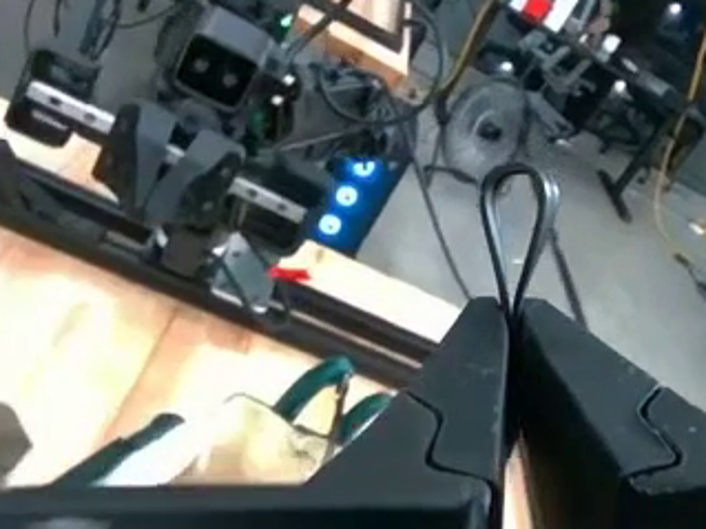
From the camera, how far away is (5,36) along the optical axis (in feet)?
8.401

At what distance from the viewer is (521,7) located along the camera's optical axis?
3692 millimetres

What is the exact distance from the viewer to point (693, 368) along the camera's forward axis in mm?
2990

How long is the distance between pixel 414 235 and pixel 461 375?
110.17 inches

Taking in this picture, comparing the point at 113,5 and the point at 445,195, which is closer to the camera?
the point at 113,5

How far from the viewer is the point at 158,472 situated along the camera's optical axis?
34.6 cm

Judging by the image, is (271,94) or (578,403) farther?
(271,94)

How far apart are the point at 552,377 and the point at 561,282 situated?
3.182 metres

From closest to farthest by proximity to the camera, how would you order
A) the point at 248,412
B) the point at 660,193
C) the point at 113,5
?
the point at 248,412, the point at 113,5, the point at 660,193

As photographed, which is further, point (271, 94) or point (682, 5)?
point (682, 5)

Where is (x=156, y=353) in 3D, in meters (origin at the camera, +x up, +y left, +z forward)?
(-0.068, 0.151, 0.596)

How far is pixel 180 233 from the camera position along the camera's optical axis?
24.66 inches

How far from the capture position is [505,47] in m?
3.923

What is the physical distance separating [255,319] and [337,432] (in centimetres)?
27.9

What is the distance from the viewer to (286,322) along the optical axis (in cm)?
67.0

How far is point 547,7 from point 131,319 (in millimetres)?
3609

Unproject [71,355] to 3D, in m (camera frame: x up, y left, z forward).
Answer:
(-0.064, 0.200, 0.558)

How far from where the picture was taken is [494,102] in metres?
3.381

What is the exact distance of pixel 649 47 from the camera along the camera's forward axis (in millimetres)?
4286

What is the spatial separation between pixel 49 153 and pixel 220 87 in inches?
13.50

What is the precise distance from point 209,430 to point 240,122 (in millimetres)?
192

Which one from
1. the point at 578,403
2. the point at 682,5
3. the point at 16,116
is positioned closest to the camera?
the point at 578,403

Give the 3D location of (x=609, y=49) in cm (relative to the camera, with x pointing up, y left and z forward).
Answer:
(126.3, -150.8, 399.9)
